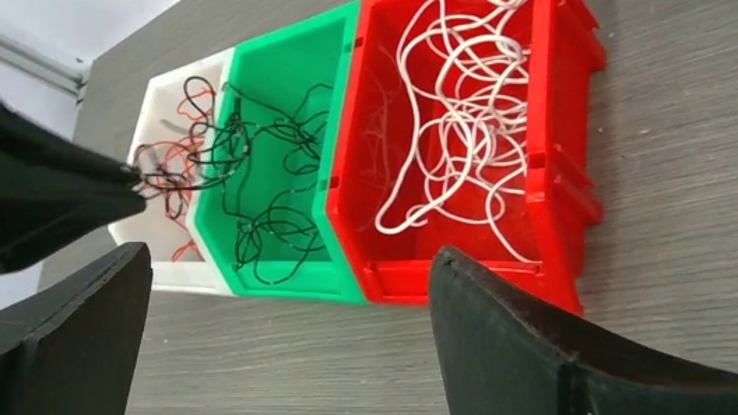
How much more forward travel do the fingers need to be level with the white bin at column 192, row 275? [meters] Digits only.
0.16
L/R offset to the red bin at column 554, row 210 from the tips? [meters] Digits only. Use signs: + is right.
0.11
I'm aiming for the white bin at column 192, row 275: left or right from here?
left
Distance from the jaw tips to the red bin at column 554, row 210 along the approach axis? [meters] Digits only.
0.07
